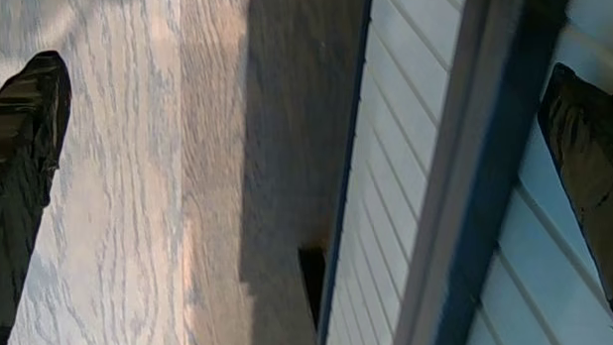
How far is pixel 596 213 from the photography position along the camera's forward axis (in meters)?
0.113

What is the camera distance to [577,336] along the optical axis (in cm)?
14.2

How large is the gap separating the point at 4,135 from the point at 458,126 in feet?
0.357

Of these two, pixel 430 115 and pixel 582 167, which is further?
pixel 430 115

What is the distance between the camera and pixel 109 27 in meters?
0.393

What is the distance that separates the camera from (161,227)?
489 millimetres

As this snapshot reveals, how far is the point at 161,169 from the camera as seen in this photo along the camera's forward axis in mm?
459

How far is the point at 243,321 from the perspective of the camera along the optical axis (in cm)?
56.1

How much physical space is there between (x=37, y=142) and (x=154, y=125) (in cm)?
33.4

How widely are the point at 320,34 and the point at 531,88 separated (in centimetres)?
28.9

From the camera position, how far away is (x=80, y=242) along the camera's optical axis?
485mm

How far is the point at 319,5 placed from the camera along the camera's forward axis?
40.8 centimetres

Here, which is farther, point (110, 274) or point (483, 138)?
point (110, 274)

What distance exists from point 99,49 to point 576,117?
0.342 m

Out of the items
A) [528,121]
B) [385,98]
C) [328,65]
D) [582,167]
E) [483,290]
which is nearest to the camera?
[582,167]

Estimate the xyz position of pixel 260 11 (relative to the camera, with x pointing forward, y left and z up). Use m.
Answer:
(0.404, 0.031, 0.104)

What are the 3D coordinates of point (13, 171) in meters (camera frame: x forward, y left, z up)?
(0.098, 0.047, 0.000)

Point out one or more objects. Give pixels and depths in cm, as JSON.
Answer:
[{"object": "handle bar", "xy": [494, 91], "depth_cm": 14.6}]
